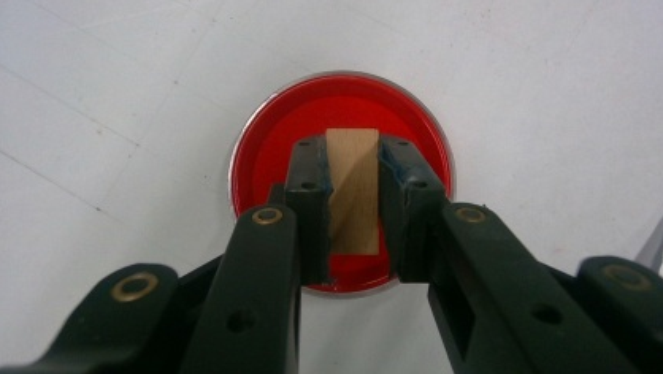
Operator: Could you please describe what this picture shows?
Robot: A dark robotic gripper is holding a wooden block over a round red dish with a silvery rim, on a whitish surface.
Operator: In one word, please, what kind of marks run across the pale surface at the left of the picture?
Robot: Lines
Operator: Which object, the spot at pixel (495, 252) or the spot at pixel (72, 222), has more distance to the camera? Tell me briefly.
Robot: Probably the spot at pixel (72, 222).
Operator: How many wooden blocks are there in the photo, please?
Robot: Just one
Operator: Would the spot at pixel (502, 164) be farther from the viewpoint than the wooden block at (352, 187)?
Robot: yes
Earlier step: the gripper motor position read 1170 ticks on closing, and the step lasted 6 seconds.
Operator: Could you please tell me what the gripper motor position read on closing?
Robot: 1170 ticks
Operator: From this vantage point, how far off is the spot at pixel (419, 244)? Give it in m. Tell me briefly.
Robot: 0.083 m, roughly.
